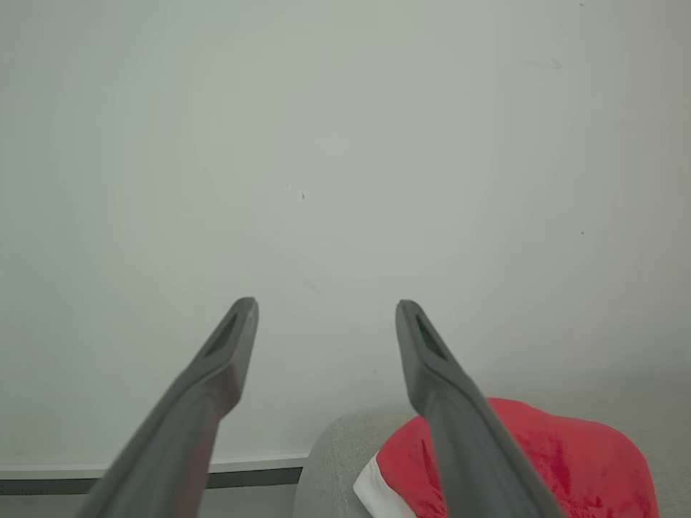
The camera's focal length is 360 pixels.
How far from the camera would you say pixel (102, 129) is?
A: 528 millimetres B: 315 millimetres
A
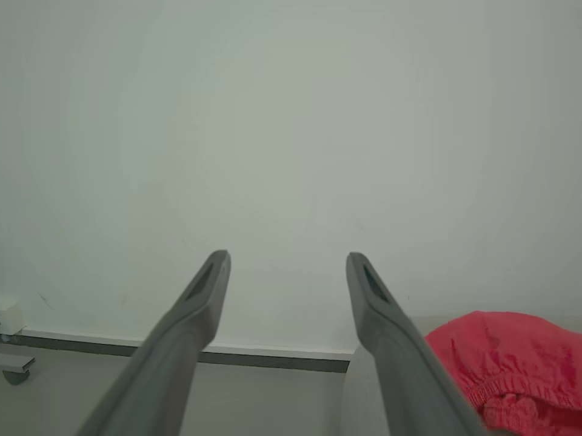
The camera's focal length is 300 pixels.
How far from the camera would you say pixel (345, 229) is?
A: 684 millimetres B: 1015 millimetres
A
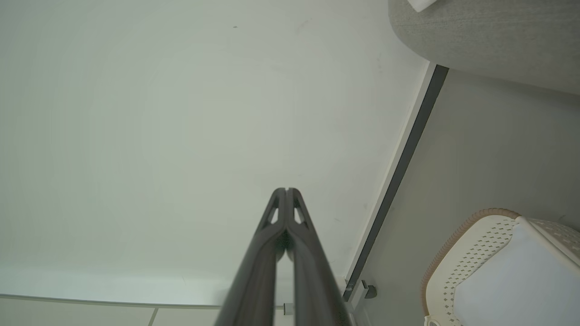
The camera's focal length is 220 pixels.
How far from the camera would you say pixel (295, 87) is?
A: 611 millimetres B: 995 millimetres
A
